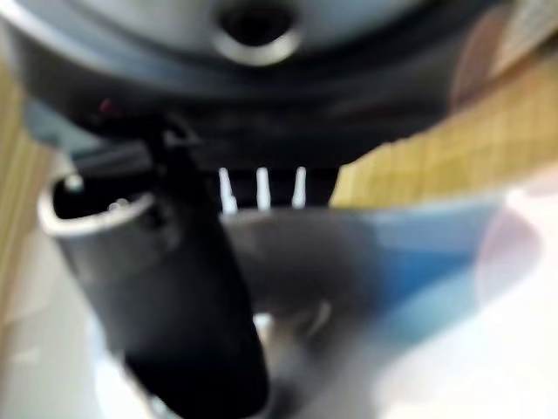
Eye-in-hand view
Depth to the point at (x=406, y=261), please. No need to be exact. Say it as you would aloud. Twelve centimetres.
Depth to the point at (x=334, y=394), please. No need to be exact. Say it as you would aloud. Ten centimetres.
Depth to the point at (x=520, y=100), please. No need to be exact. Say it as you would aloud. Fourteen centimetres.
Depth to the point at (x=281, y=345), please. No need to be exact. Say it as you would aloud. Ten centimetres.
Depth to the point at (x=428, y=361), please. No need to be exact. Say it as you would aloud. Eleven centimetres.
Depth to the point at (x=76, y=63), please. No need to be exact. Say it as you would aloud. Four centimetres.
